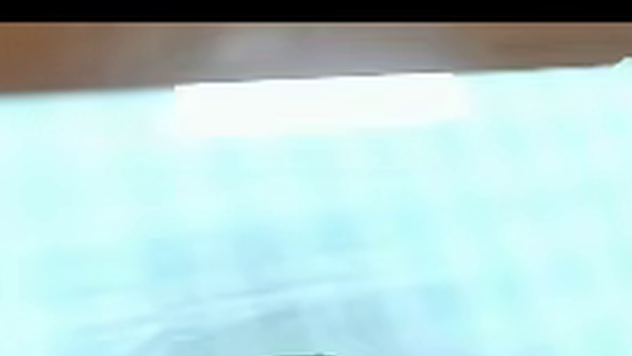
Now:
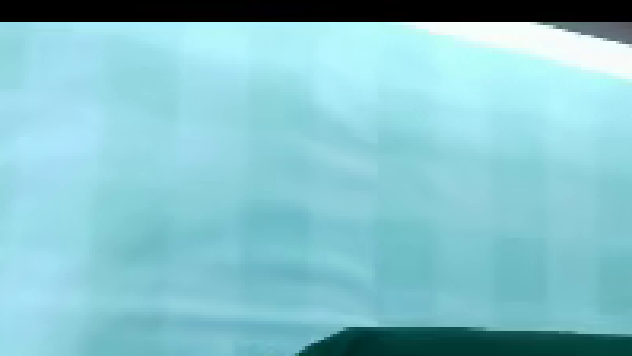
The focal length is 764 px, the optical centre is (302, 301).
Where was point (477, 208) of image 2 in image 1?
[212, 225]
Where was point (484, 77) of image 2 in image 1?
[190, 136]
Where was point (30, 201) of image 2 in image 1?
out of view
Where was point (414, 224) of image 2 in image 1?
[166, 249]
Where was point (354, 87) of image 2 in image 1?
[93, 167]
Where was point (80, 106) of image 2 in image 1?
out of view
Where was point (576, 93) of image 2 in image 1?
[264, 128]
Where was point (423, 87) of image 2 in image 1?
[146, 154]
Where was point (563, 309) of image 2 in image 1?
[299, 278]
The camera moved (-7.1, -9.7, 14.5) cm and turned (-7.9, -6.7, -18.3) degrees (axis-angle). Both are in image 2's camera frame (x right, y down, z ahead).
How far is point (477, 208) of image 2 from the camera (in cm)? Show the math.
Same point in image 1: (212, 225)
Lens distortion: small
Corrected for the turn = (212, 225) rotated by (7.9, 6.7, 18.3) degrees = (345, 108)
Shift in x = 345 - 477 = -132 px
Pixels from centre = 345 - 302 = 43 px
Depth = (focal length * move right - pixels from centre * move ahead) / shift = (764 * (-7.1) - 43 * 14.5) / (-132) = (-5424.4 - 623.5) / (-132) = -6047.9 / (-132) = 45.8 cm
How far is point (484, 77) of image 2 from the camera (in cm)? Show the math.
Same point in image 1: (190, 136)
Lens distortion: small
Corrected for the turn = (190, 136) rotated by (7.9, 6.7, 18.3) degrees = (352, 11)
Shift in x = 352 - 484 = -132 px
Pixels from centre = 352 - 302 = 50 px
Depth = (focal length * move right - pixels from centre * move ahead) / shift = (764 * (-7.1) - 50 * 14.5) / (-132) = (-5424.4 - 725) / (-132) = -6149.4 / (-132) = 46.6 cm
